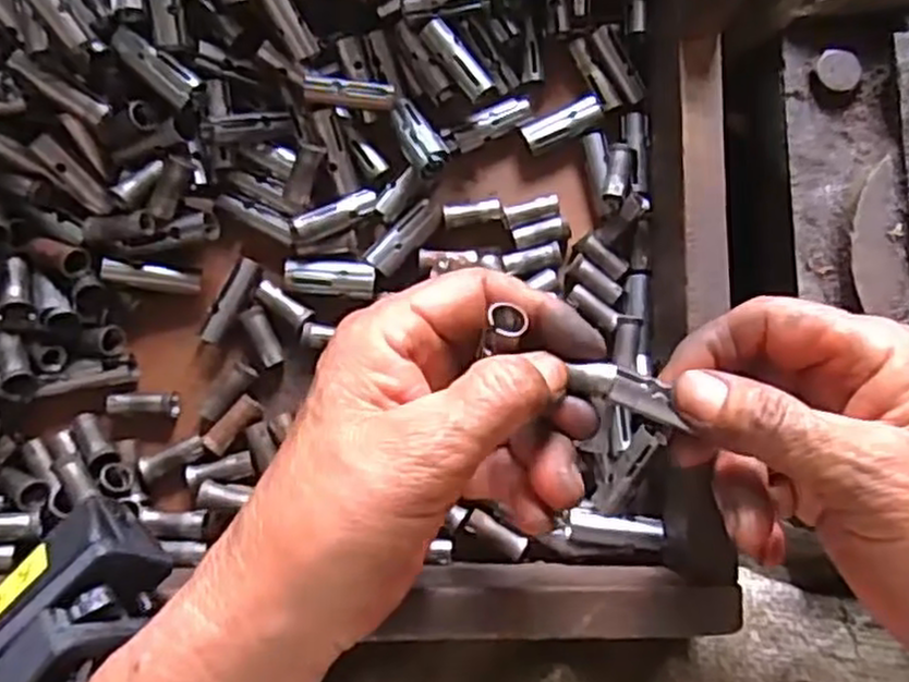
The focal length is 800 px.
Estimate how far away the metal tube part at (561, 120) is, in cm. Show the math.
Opposite edges: (525, 144), (603, 106)
Physical span ≈ 3.8 cm
Span in the image = √((603 - 525)² + (144 - 106)²) = 87 px
Depth = focal length · physical span / span in the image = 800 · 3.8 / 87 = 34.9 cm
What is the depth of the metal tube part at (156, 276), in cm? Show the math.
Opposite edges: (99, 271), (200, 285)
Physical span ≈ 4.1 cm
Span in the image = √((200 - 99)² + (285 - 271)²) = 102 px
Depth = focal length · physical span / span in the image = 800 · 4.1 / 102 = 32.2 cm
